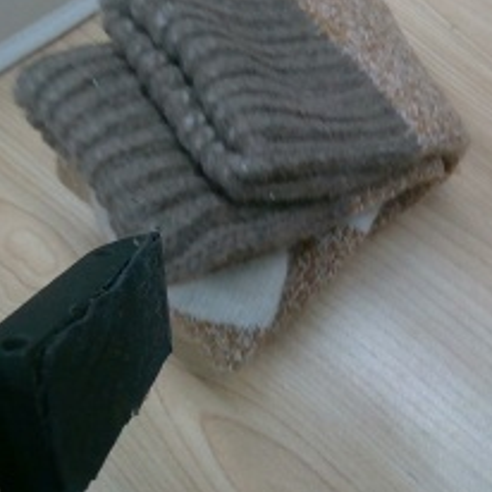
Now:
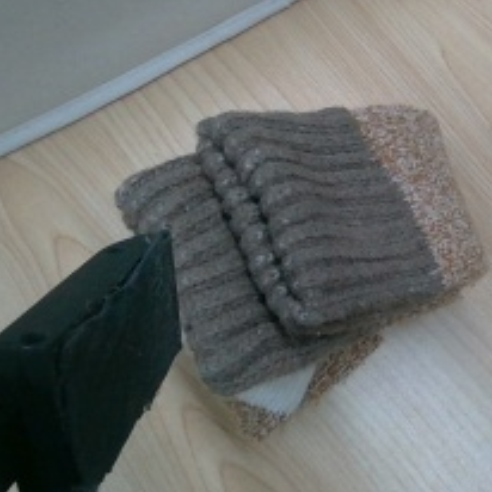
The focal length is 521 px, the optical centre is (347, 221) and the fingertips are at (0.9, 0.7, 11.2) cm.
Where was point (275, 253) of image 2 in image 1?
[205, 111]
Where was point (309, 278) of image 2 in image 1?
[247, 122]
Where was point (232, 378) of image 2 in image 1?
[171, 258]
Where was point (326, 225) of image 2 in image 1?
[265, 82]
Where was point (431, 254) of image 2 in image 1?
[399, 117]
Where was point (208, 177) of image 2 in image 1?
[121, 54]
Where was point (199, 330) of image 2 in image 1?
[121, 206]
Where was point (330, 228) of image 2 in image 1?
[272, 85]
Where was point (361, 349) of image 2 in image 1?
[340, 250]
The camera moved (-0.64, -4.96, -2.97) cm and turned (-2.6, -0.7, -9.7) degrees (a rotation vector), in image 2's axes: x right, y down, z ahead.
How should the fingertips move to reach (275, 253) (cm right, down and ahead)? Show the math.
Match in image 1: (205, 111)
Lens distortion: small
With the camera's turn undone = (205, 111) rotated by (2.6, 0.7, 9.7) degrees = (233, 64)
Parallax in y = 64 − 253 = -189 px
Pixels from centre = 64 − 221 = -157 px
Depth = (focal length × move down − pixels from centre × move ahead) / parallax = (521 × (-4.96) − (-157) × (-2.97)) / (-189) = (-2584.16 − 466.29) / (-189) = -3050.45 / (-189) = 16.1 cm
Right of the camera = (x − centre x) × depth / focal length = (275 − 347) × 16.1 / 521 = -2.2 cm
Down from the camera = (y − centre y) × depth / focal length = (253 − 221) × 16.1 / 521 = 1.0 cm
From the fingertips = (right, down, depth) − fingertips = (-2.2, 1.0, 16.1) − (0.9, 0.7, 11.2) = (-3.1, 0.3, 4.9) cm
If I closed now, would that point be between the fingertips? no
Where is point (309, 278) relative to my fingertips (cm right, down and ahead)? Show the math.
Match in image 1: (247, 122)
Lens distortion: small
With the camera's turn undone = (247, 122) rotated by (2.6, 0.7, 9.7) degrees = (273, 83)
Parallax in y = 83 − 278 = -195 px
Pixels from centre = 83 − 221 = -138 px
Depth = (focal length × move down − pixels from centre × move ahead) / parallax = (521 × (-4.96) − (-138) × (-2.97)) / (-195) = (-2584.16 − 409.86) / (-195) = -2994.02 / (-195) = 15.4 cm
Right of the camera = (x − centre x) × depth / focal length = (309 − 347) × 15.4 / 521 = -1.1 cm
Down from the camera = (y − centre y) × depth / focal length = (278 − 221) × 15.4 / 521 = 1.7 cm
From the fingertips = (right, down, depth) − fingertips = (-1.1, 1.7, 15.4) − (0.9, 0.7, 11.2) = (-2.0, 1.0, 4.2) cm
If I closed now, would that point be between the fingertips? no
